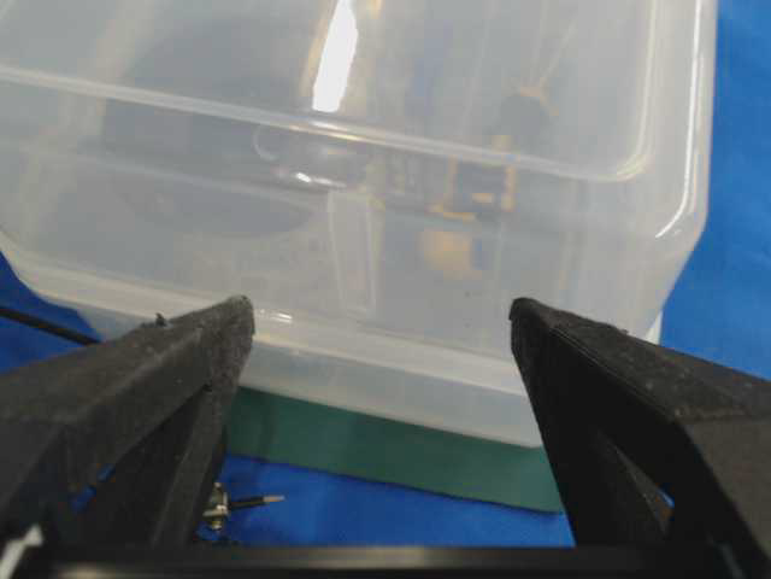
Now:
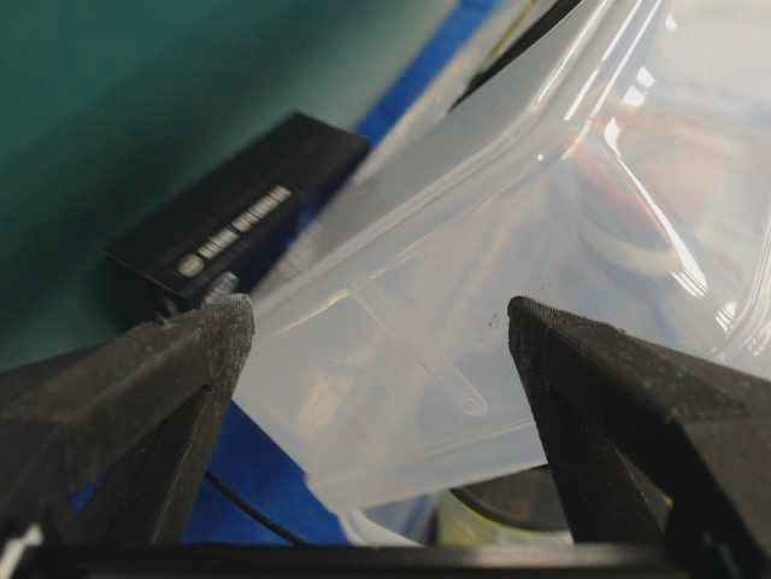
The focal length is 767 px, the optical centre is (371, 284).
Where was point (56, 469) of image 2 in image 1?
on the gripper
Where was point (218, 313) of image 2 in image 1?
on the gripper
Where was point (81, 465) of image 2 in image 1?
on the gripper
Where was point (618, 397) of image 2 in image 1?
on the gripper
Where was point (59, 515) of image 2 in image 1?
on the gripper
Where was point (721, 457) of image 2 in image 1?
on the gripper
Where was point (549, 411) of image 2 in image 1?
on the gripper
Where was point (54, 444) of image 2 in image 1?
on the gripper
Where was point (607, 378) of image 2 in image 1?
on the gripper
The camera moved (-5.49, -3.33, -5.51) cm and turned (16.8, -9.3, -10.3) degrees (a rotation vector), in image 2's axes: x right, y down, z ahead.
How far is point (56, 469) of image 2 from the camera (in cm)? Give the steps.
Match in image 1: it moves with the camera, so can't triangulate
Depth ≈ 8.9 cm
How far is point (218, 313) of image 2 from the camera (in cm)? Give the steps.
Match in image 1: it moves with the camera, so can't triangulate
Depth ≈ 14.5 cm
